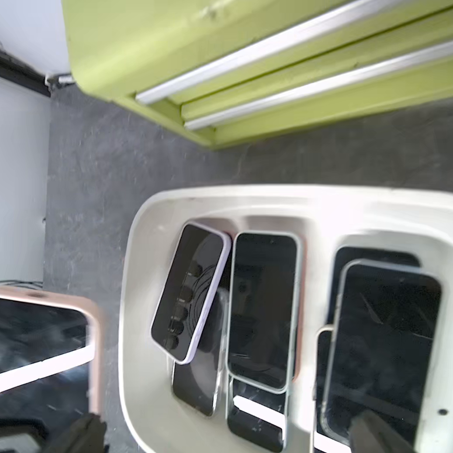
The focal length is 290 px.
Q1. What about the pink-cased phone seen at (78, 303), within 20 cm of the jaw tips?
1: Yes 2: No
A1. 1: Yes

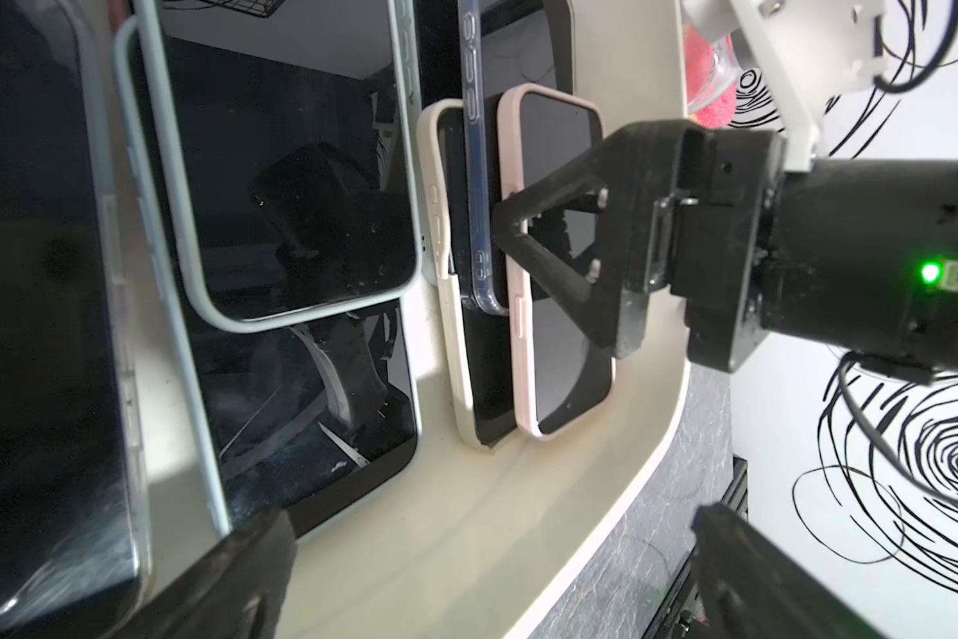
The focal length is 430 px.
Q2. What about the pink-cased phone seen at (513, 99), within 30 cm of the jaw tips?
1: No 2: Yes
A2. 2: Yes

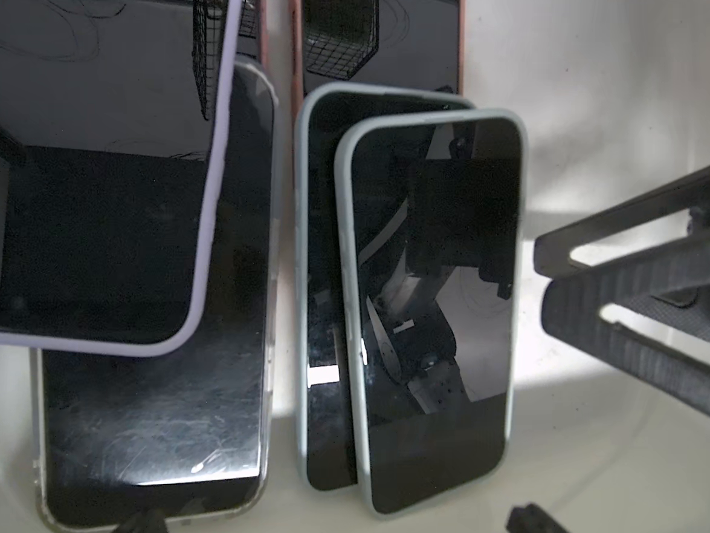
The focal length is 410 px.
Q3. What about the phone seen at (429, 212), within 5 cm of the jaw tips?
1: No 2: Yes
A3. 1: No

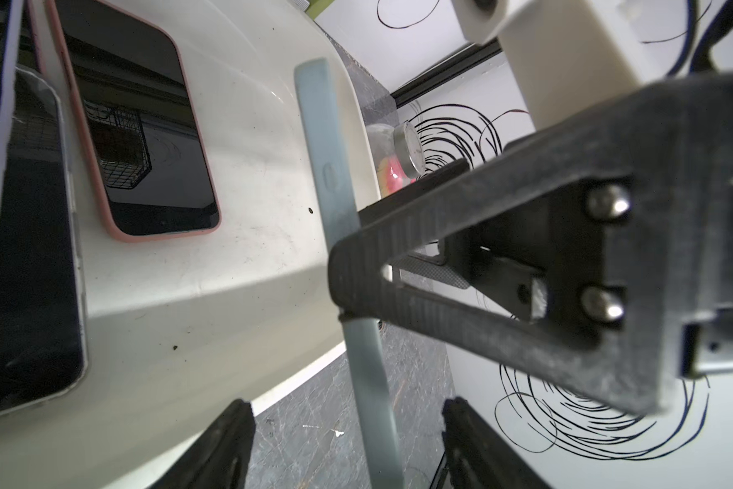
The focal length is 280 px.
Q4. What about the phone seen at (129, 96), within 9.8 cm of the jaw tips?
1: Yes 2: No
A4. 2: No

